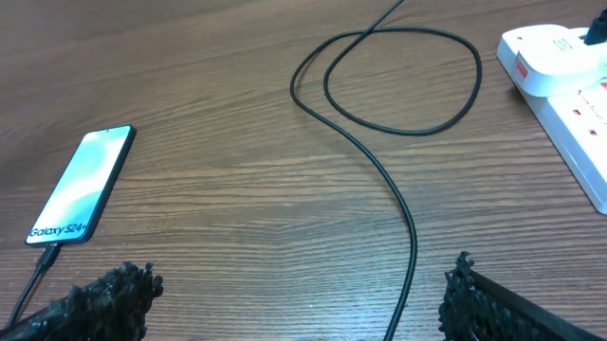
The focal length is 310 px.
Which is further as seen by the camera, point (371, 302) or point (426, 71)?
point (426, 71)

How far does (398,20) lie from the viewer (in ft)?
1.40

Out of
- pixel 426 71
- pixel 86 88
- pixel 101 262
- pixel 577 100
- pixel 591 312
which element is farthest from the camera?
pixel 86 88

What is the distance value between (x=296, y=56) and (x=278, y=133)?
5.60 inches

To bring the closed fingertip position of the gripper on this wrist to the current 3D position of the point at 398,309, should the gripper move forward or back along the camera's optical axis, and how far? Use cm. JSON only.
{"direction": "forward", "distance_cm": 12.2}

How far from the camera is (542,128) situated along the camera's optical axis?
27.9 centimetres

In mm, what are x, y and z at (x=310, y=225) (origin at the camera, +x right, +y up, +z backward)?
(9, -50, -272)

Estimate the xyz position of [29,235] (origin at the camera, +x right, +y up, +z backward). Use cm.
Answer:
(-28.9, -7.1, -32.5)

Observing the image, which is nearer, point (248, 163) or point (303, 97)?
point (248, 163)

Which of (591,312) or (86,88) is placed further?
(86,88)

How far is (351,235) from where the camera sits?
259mm

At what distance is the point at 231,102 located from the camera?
0.40m

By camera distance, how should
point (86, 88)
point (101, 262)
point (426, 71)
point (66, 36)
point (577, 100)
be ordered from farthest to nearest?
point (66, 36)
point (86, 88)
point (426, 71)
point (101, 262)
point (577, 100)

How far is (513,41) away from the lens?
31.5 centimetres

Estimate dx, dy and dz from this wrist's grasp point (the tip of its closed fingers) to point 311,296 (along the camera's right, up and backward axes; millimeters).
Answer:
(9, -64, -142)

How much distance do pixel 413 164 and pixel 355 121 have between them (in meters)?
0.08

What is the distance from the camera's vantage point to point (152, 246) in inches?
11.54

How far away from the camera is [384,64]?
37.7 cm

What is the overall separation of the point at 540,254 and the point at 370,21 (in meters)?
0.36

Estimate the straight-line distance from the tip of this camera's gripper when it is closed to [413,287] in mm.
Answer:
163

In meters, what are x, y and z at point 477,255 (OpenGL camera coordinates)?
(0.132, -0.064, -0.228)

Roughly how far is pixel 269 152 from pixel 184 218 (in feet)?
0.36

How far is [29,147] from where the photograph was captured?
438 mm

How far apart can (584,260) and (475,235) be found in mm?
67

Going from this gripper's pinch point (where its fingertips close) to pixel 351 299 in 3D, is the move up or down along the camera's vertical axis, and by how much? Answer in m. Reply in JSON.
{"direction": "down", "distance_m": 0.063}

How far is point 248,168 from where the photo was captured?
325 millimetres

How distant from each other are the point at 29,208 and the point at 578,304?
528mm
